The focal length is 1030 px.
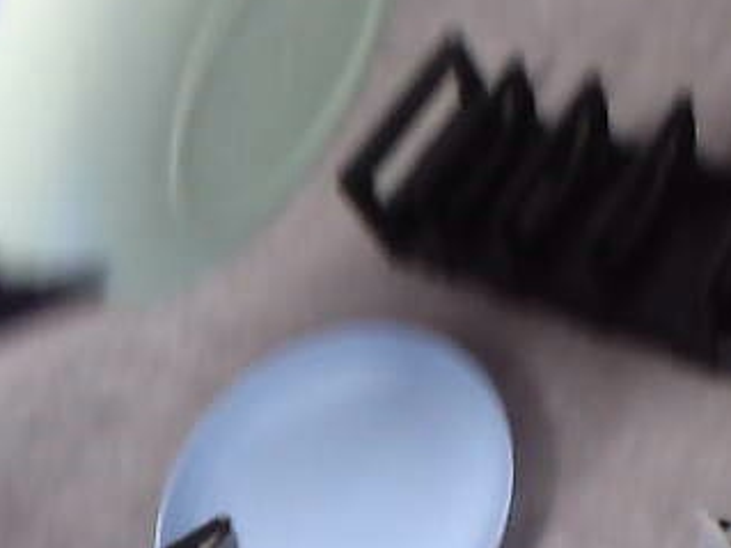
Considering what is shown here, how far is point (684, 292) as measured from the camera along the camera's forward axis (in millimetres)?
517

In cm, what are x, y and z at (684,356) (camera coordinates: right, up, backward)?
(16.0, -4.1, -50.4)

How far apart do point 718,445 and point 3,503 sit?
429 millimetres

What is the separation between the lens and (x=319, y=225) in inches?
26.62

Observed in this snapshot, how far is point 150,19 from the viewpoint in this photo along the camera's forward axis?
30.1 cm

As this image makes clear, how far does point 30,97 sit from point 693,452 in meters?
0.33

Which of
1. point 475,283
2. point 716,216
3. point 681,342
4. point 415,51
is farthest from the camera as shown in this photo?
point 415,51

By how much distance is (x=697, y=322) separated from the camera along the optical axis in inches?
18.91

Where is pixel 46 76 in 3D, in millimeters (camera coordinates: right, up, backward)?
(-84, 52, -294)

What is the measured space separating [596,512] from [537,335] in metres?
0.11

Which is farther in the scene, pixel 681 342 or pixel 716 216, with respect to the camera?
pixel 716 216

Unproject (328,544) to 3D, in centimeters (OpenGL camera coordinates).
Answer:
(-1.9, -14.1, -53.4)

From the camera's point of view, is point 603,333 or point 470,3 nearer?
point 603,333

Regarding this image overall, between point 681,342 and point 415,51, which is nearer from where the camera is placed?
point 681,342

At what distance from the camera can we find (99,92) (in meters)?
0.30

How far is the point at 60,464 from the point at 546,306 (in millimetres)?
313

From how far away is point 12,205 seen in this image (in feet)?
1.04

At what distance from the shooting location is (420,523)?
0.52m

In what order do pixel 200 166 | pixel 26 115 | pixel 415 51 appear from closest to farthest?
pixel 26 115 → pixel 200 166 → pixel 415 51

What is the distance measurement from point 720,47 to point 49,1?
44.5cm

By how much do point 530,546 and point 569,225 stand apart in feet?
0.59

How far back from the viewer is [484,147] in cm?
58.9

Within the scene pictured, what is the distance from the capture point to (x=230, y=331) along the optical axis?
0.66 metres
